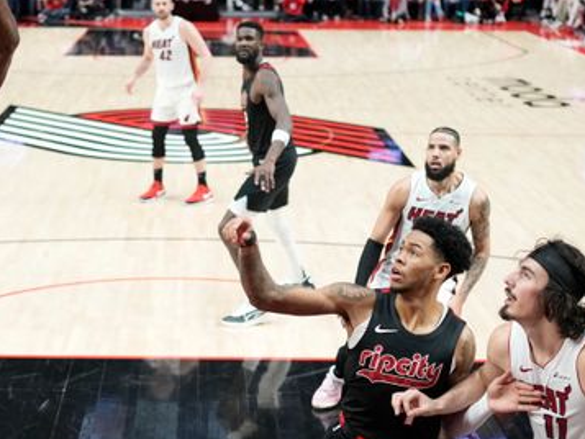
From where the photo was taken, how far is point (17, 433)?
18.9 feet

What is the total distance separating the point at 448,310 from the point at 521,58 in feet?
56.5

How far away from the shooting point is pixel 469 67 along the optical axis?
63.2 feet

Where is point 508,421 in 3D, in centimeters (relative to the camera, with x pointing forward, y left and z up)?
(621, -110, -104)

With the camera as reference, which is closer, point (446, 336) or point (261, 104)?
point (446, 336)

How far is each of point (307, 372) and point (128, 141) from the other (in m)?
6.76

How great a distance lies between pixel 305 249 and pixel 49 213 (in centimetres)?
232

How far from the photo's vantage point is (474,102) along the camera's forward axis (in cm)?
1607

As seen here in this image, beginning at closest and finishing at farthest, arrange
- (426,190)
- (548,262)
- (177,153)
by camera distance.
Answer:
(548,262)
(426,190)
(177,153)

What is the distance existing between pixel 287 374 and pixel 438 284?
109 inches

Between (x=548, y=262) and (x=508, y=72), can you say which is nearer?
(x=548, y=262)

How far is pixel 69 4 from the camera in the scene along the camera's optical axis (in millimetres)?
25189

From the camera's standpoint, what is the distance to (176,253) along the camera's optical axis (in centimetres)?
897

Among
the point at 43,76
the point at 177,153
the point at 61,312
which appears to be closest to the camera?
the point at 61,312

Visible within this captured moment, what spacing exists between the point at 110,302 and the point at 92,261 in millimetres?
919

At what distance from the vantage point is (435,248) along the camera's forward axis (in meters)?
4.01

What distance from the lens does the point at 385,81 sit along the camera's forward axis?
58.1 ft

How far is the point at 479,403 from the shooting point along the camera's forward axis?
3.89 metres

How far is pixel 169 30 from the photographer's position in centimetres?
1025

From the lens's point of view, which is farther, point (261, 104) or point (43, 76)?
point (43, 76)

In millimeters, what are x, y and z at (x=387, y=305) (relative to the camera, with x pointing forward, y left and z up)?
(4062, -317, -291)

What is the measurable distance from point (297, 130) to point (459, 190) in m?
7.92

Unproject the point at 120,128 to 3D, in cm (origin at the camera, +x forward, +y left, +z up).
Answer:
(1366, 198, 105)
